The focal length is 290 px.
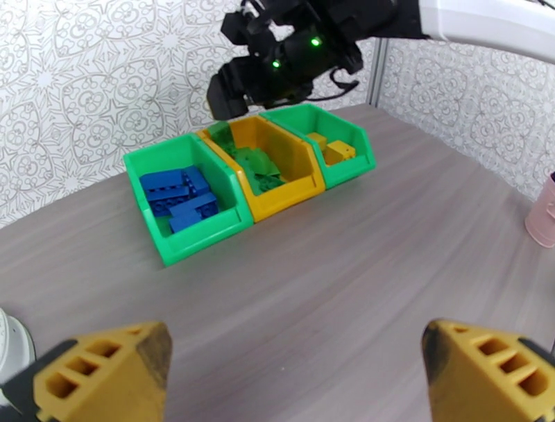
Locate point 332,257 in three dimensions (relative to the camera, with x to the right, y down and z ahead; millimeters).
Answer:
(53, 70, 355)

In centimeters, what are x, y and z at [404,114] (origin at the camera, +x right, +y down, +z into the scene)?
(34.4, -26.0, 79.4)

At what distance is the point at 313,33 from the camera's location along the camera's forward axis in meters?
0.230

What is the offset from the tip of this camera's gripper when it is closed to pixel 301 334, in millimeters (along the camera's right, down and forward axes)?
(9, 86, 182)

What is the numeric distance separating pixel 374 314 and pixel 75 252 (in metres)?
0.401

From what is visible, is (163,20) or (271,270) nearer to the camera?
(271,270)

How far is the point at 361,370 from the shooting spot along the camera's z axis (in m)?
0.239

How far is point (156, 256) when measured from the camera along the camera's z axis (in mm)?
334

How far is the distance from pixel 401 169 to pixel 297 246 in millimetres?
291

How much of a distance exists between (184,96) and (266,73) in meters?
0.287

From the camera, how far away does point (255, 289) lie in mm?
311

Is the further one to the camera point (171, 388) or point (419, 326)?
point (419, 326)

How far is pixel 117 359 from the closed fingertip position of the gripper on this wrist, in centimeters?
5.9

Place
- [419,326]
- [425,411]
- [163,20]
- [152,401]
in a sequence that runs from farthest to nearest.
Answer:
[163,20] → [419,326] → [425,411] → [152,401]

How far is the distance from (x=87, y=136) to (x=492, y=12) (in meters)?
0.597

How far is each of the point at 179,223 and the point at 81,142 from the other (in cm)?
28.7

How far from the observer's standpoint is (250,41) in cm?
31.9

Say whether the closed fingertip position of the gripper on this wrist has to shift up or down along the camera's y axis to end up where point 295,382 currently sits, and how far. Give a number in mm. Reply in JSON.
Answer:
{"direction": "down", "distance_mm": 120}

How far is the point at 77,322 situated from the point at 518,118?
92.2cm

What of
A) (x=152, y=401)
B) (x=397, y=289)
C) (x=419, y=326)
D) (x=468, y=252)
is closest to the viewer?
(x=152, y=401)

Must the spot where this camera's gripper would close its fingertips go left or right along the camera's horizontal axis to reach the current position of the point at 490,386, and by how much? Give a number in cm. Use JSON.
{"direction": "right", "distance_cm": 4.8}

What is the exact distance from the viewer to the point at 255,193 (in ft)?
1.344

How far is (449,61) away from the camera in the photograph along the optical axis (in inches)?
24.18

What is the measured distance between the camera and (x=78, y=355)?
55mm

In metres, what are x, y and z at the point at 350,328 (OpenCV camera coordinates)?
(0.064, 0.133, 0.278)

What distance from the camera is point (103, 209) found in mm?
392

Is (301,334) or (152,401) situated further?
(301,334)
